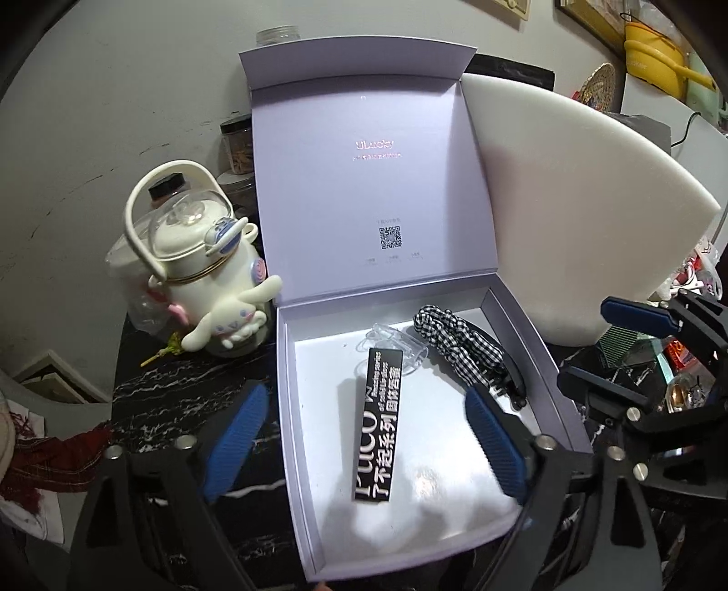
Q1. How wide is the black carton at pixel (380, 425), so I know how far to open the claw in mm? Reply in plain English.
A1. Edge to edge, the black carton at pixel (380, 425) spans 26 mm.

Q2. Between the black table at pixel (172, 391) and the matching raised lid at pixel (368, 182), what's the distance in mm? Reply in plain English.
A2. The black table at pixel (172, 391) and the matching raised lid at pixel (368, 182) sit about 297 mm from each other.

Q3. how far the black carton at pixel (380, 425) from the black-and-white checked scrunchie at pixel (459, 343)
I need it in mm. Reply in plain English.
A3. The real-world distance between the black carton at pixel (380, 425) and the black-and-white checked scrunchie at pixel (459, 343) is approximately 106 mm.

